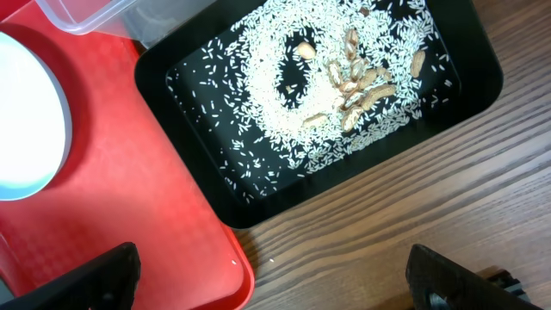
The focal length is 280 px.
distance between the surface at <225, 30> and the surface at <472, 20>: 21 centimetres
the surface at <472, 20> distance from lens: 21 centimetres
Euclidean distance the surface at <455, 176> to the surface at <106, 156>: 37 centimetres
